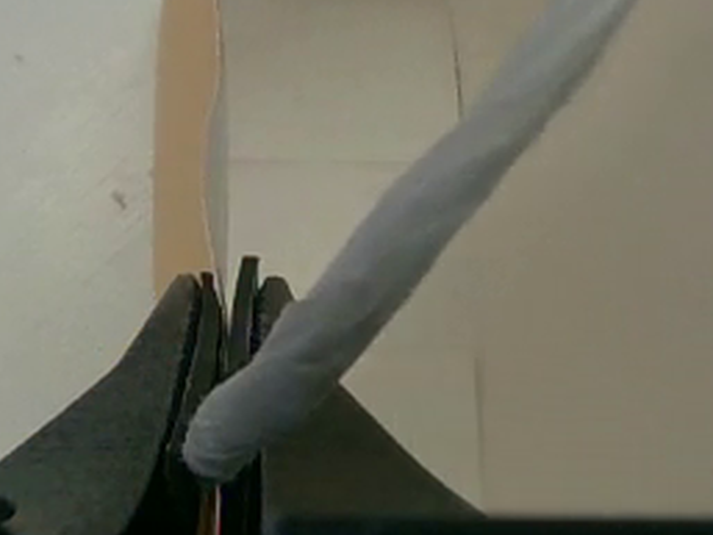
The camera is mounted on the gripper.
> How far is pixel (87, 164) from where the picture was taken?
39 cm.
> Give me the depth of pixel (62, 203).
39 cm.
> Work out how far pixel (65, 170) is from the camera's viewpoint.
39 cm.
> Give an estimate of the distance between pixel (98, 314) and pixel (62, 203).
4 cm.
> How far into the scene is pixel (106, 123), counting from the camera?
40 cm.
> Estimate how far from the lens pixel (151, 128) is.
40 cm.
> If I drew a straight line from pixel (123, 20) to pixel (87, 164), how long would it be?
6 cm.
> Estimate how far from the lens pixel (98, 314) is.
39 cm.
